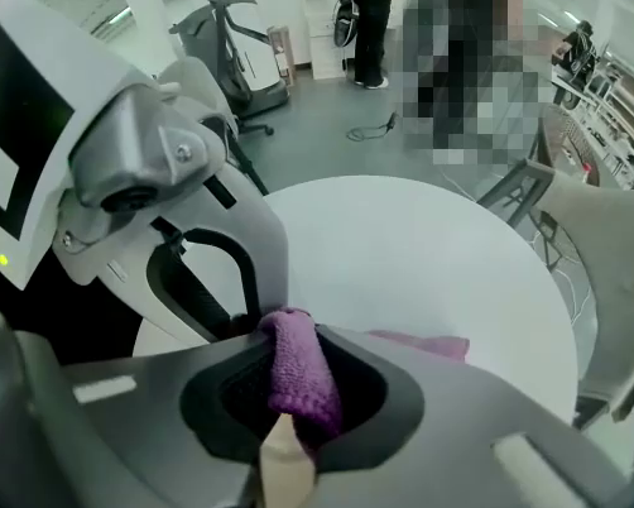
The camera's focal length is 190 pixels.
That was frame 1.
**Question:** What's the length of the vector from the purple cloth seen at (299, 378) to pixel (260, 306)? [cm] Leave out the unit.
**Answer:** 7.0

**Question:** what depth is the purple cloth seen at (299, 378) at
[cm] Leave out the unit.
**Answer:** 5.5

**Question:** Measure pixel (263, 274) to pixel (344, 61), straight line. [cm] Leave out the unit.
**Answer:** 287.2

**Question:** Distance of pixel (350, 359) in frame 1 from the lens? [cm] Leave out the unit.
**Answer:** 6.1

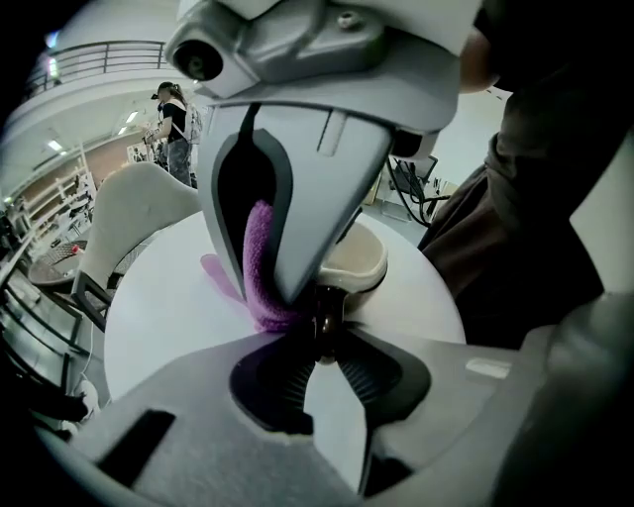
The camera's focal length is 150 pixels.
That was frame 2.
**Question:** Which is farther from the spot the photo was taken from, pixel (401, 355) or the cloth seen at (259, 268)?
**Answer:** cloth seen at (259, 268)

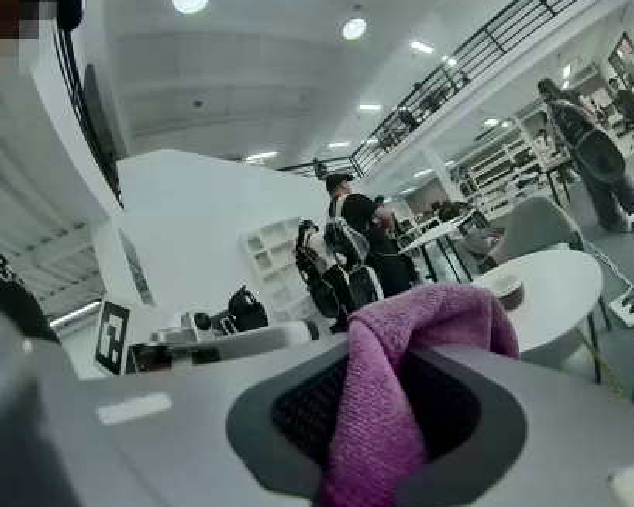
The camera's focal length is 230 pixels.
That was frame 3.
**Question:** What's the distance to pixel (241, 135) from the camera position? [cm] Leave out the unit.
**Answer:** 605.9

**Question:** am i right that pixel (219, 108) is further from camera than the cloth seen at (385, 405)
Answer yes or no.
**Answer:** Yes

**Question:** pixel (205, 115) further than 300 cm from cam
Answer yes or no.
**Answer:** Yes

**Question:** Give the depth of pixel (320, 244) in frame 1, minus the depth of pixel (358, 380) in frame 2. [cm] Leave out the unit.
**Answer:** 13.3

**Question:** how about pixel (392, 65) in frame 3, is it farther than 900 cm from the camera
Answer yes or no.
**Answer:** No

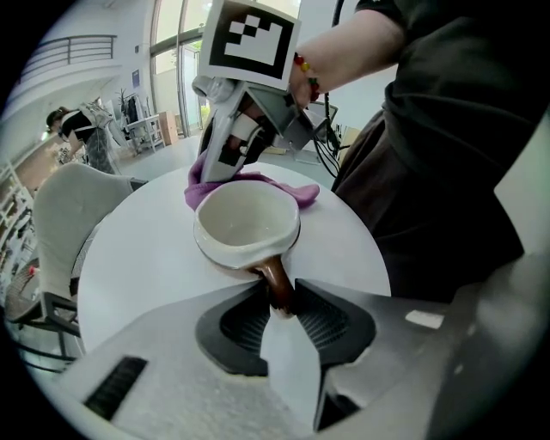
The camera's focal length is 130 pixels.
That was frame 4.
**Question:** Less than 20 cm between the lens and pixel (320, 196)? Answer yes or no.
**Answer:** No

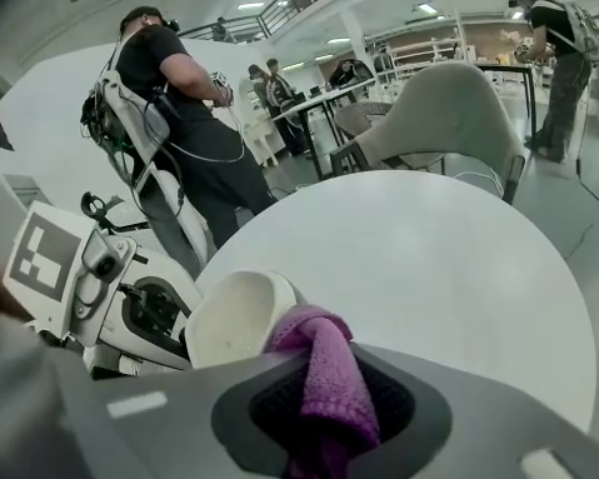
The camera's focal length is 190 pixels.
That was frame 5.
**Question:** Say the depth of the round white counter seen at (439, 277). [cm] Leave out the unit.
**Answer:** 13.3

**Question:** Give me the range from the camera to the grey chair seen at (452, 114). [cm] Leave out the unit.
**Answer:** 38.2

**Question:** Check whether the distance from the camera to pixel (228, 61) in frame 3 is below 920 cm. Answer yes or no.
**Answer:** Yes

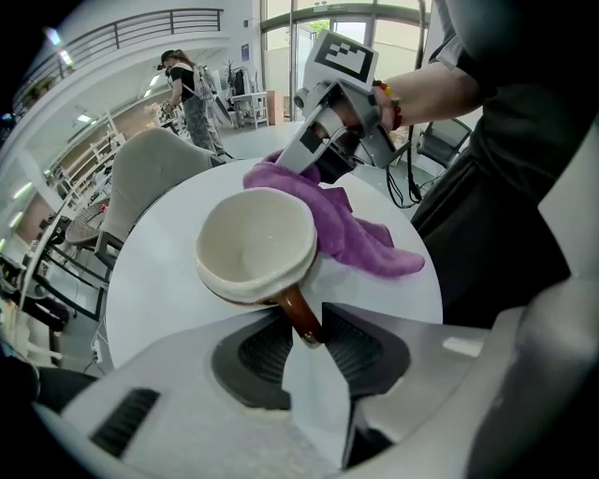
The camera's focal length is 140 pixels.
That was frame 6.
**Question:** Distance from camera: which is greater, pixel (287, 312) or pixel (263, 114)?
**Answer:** pixel (263, 114)

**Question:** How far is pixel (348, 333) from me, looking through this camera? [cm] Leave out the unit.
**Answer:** 7.3

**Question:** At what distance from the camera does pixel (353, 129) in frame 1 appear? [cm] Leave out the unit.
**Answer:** 140.4

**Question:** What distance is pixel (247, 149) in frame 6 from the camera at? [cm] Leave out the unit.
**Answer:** 198.6

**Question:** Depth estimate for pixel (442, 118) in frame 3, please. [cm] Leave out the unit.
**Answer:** 393.6

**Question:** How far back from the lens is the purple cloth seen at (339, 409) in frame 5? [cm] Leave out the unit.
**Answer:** 5.4

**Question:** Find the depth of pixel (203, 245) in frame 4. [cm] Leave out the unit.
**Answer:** 9.4

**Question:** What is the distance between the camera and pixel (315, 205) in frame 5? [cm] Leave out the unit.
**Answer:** 29.8

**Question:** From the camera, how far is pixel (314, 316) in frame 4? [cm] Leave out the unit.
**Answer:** 7.1

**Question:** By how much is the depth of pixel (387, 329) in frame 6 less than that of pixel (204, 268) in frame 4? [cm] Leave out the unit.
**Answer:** 7.5

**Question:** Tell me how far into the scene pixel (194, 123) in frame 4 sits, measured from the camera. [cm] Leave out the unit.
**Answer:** 269.4

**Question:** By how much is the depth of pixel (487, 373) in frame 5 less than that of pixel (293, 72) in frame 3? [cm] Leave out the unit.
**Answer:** 442.0

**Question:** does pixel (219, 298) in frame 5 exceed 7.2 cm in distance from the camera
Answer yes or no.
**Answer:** Yes

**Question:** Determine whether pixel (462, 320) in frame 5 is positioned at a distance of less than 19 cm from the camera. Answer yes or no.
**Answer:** Yes

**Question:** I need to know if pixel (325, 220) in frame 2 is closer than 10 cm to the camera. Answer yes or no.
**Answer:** Yes

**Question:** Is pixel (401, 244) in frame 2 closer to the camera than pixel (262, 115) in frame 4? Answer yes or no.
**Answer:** No

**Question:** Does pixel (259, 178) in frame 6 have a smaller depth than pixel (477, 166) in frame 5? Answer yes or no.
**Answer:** Yes

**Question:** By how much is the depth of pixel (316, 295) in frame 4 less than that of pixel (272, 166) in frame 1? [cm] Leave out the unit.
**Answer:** 124.9

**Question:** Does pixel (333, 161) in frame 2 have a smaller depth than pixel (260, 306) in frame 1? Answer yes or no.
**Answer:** Yes

